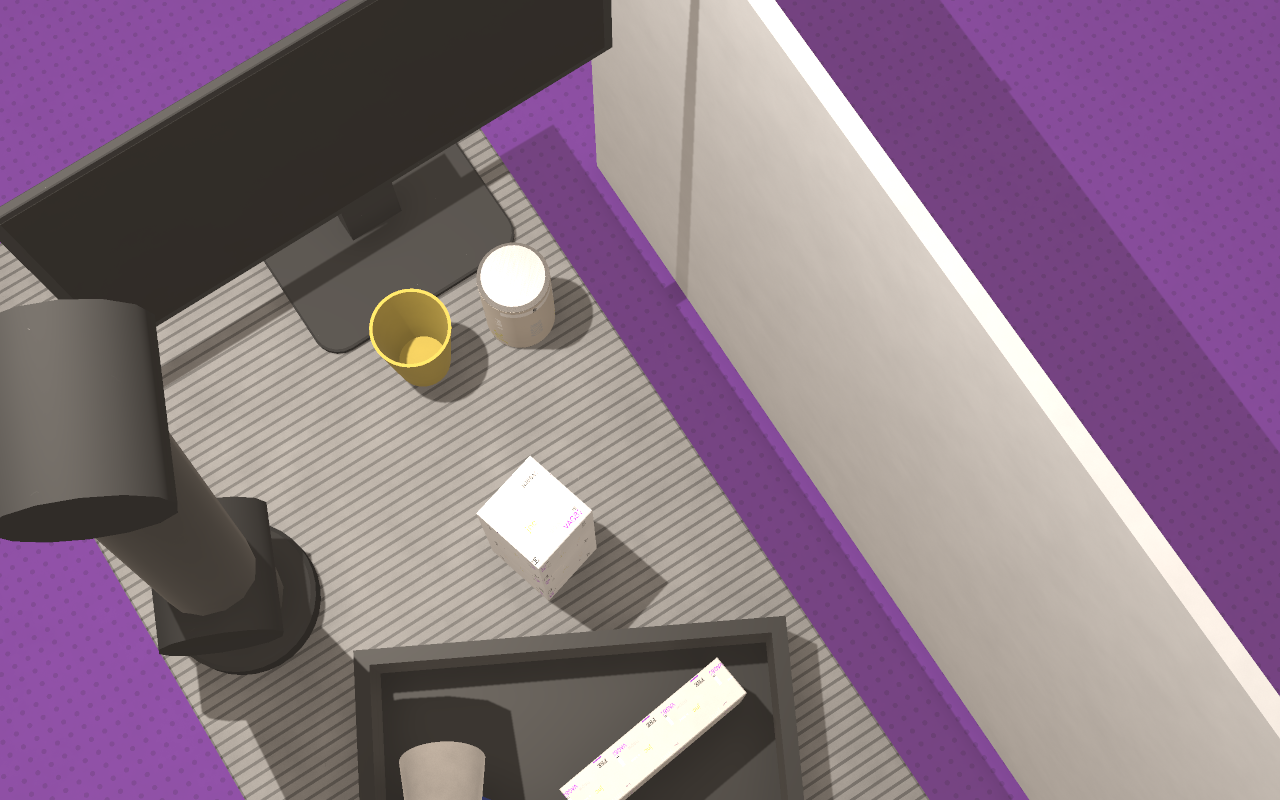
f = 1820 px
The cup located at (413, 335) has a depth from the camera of 1.73 meters.
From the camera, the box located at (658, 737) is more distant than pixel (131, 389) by 0.54 meters.
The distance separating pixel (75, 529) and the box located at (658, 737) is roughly 0.65 meters.
